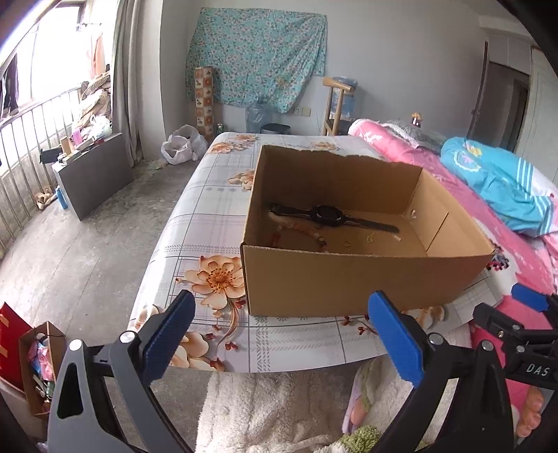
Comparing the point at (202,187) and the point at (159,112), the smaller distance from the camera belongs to the point at (202,187).
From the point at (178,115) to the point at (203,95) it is 267mm.
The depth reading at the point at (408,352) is 63mm.
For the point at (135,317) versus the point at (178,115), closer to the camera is the point at (135,317).
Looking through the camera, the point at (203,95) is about 1438mm away.
